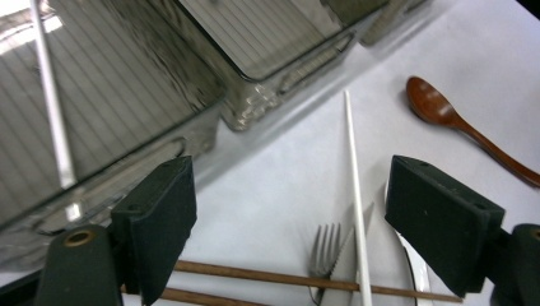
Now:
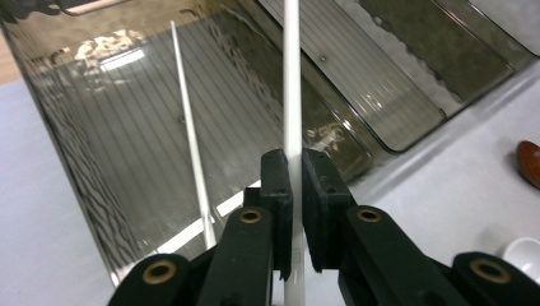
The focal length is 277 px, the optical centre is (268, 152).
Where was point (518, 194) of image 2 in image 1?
[409, 128]
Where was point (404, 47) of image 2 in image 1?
out of view
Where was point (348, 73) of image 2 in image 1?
[241, 15]
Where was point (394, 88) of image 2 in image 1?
[291, 30]
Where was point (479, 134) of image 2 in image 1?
[376, 73]
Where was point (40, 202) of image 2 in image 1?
out of view
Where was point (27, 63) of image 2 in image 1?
out of view
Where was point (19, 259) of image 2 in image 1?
out of view
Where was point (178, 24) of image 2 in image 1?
out of view
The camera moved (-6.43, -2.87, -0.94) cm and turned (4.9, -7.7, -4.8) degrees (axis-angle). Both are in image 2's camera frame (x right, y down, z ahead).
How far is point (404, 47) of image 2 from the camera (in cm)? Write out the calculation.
In image 1: out of view, so can't triangulate
Estimated depth ≈ 30.8 cm
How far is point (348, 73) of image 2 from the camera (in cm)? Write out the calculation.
In image 1: (241, 15)
Lens distortion: small
Without the rotation = (241, 15) rotated by (-4.9, 7.7, 4.8) degrees = (289, 43)
Shift in x = 289 − 348 = -59 px
Pixels from centre = 289 − 268 = 21 px
Depth = (focal length × move right − pixels from centre × move ahead) / shift = (277 × (-6.43) − 21 × (-0.94)) / (-59) = (-1781.11 − (-19.74)) / (-59) = -1761.37 / (-59) = 29.9 cm
